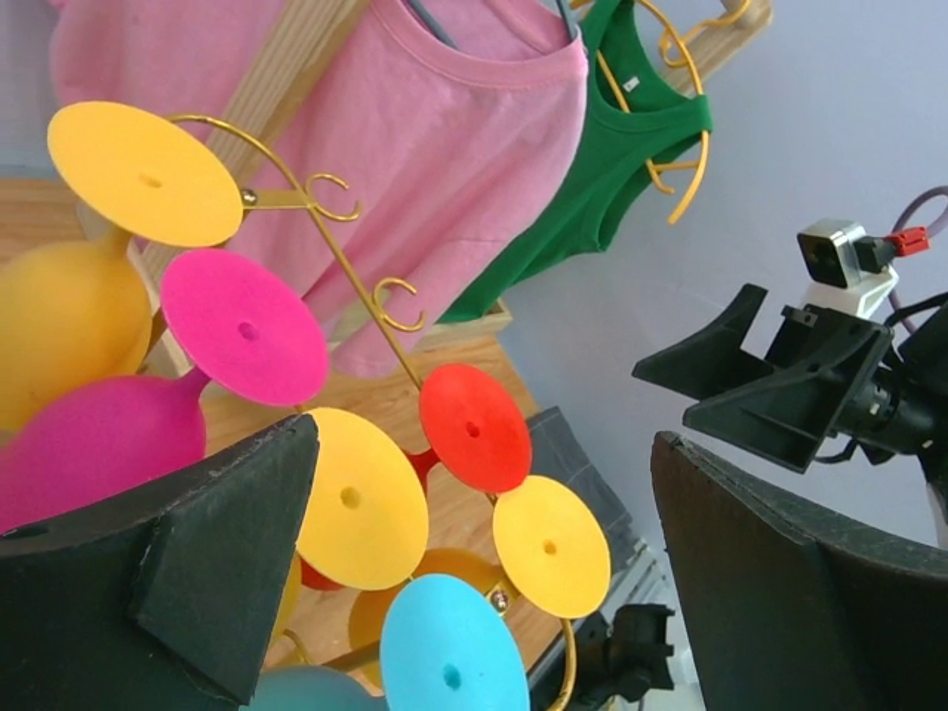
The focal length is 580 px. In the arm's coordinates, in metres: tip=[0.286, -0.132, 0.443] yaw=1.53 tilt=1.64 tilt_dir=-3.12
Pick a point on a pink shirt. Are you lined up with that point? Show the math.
Pink shirt: at (452, 144)
Where the gripper would land if it went straight down: (319, 552)
Offset right in the image: about 0.022 m
Offset up in the image: about 0.335 m
Image right, in the arm's axes = (cos(yaw), sin(yaw)) = (cos(1.53), sin(1.53)) = (0.041, 0.999)
Image up, in the arm's axes = (-sin(yaw), cos(yaw)) = (-0.999, 0.041)
Move = offset right * image right + offset up * image up = 0.022 * (0.041, 0.999) + 0.335 * (-0.999, 0.041) = (-0.334, 0.036) m
New position = tip + move = (0.286, -0.132) + (-0.334, 0.036) = (-0.048, -0.096) m
Distance to move = sqrt((-0.334)^2 + 0.036^2) = 0.336 m
Lined up (within 0.02 m)? 0.336 >= 0.02, so no
